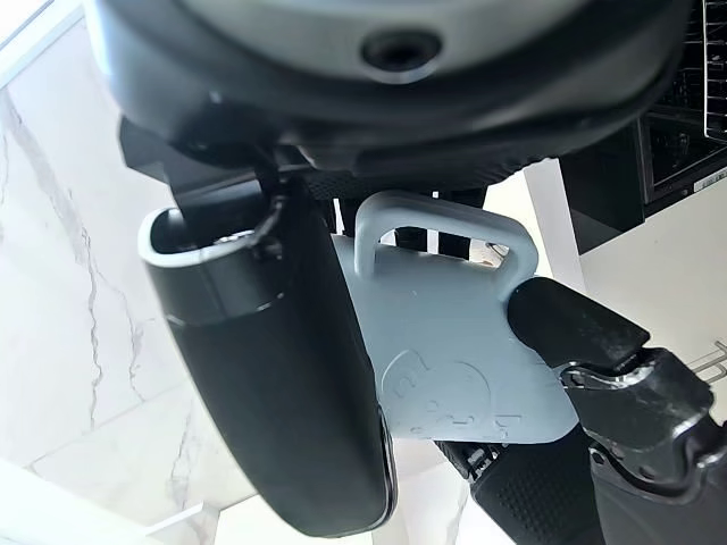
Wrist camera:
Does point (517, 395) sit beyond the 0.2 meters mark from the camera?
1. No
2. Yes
1.
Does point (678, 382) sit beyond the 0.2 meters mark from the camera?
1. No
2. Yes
1.
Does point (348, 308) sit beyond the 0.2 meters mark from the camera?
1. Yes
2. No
2.
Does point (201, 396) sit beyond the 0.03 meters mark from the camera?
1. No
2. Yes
2.
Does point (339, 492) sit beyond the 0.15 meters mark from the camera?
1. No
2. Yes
1.
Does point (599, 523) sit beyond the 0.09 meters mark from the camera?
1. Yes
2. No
1.
